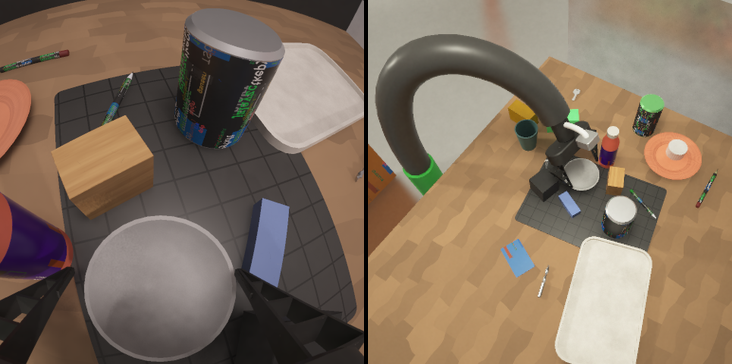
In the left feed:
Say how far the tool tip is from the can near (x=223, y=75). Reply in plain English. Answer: The can near (x=223, y=75) sits 5.3 in from the gripper's fingertips.
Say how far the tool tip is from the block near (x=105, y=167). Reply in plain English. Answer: The block near (x=105, y=167) sits 3.0 in from the gripper's fingertips.
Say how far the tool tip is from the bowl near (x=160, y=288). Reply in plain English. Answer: The bowl near (x=160, y=288) sits 1.2 in from the gripper's fingertips.
